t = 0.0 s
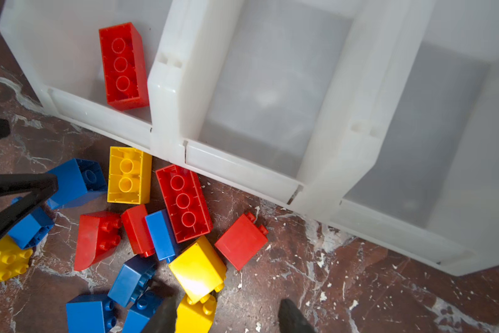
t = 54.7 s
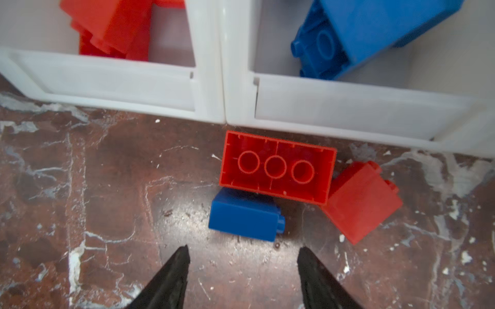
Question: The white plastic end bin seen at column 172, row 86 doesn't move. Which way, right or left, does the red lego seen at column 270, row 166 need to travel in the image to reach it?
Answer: Left

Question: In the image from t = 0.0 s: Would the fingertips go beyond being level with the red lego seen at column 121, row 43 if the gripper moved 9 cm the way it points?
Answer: No

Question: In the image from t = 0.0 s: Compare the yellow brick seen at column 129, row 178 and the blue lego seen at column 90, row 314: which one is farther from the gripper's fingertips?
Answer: The blue lego

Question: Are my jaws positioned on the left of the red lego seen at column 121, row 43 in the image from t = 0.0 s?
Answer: No

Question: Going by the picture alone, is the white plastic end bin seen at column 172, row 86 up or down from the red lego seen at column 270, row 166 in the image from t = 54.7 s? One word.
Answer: Up

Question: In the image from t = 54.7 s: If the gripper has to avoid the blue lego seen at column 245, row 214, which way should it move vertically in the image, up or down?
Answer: Down

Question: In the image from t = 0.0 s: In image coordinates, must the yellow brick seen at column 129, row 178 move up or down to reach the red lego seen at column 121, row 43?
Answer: Up

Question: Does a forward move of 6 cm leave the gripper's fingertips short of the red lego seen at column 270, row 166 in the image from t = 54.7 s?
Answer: No

